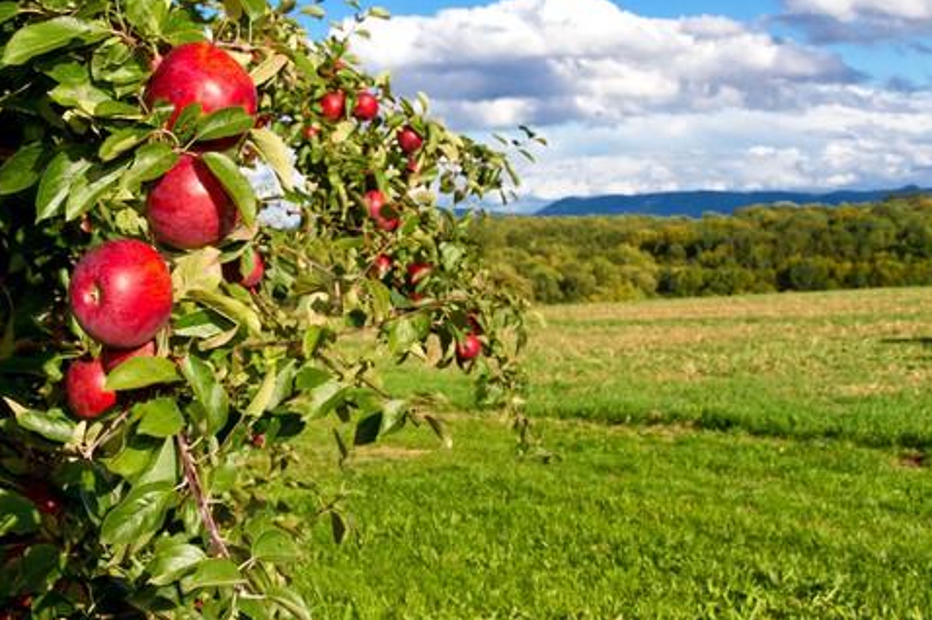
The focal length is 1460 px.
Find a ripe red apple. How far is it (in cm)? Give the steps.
Position in the image: (201, 82)
Opposite edges: (153, 75), (254, 90)
Size in pixels = sqrt((254 - 153)**2 + (90 - 75)**2) = 102 px
Physical size ~ 8.6 cm
Distance = focal length * physical size / size in pixels = 1460 * 8.6 / 102 = 123.1 cm
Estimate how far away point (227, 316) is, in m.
1.26
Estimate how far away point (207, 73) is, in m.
1.22
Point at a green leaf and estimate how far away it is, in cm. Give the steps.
Position in the image: (49, 38)
Opposite edges: (4, 51), (100, 24)
Size in pixels = sqrt((100 - 4)**2 + (51 - 24)**2) = 100 px
Physical size ~ 8.1 cm
Distance = focal length * physical size / size in pixels = 1460 * 8.1 / 100 = 118.3 cm
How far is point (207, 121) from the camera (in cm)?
114.2
